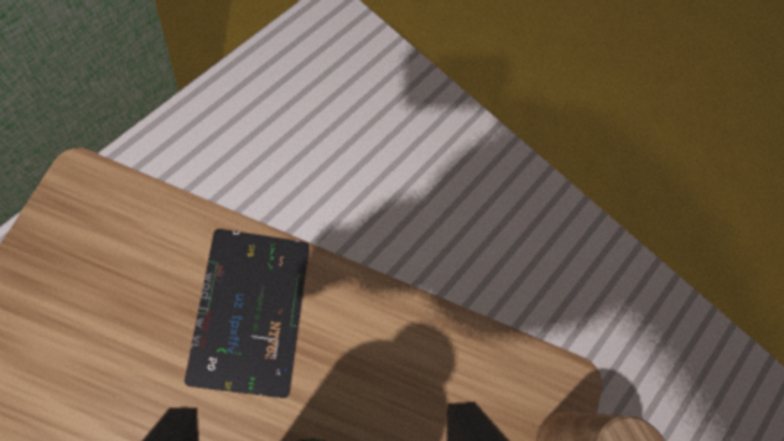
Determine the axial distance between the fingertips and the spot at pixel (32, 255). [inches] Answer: 5.2 inches in the pointing direction.
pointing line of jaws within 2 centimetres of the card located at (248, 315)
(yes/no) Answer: No.
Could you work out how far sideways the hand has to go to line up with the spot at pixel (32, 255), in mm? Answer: Estimate: 151 millimetres to the left.
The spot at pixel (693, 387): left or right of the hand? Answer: Looks like right.
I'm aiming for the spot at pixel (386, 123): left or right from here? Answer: Should be right.
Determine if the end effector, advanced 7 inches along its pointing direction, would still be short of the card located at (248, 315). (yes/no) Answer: No.
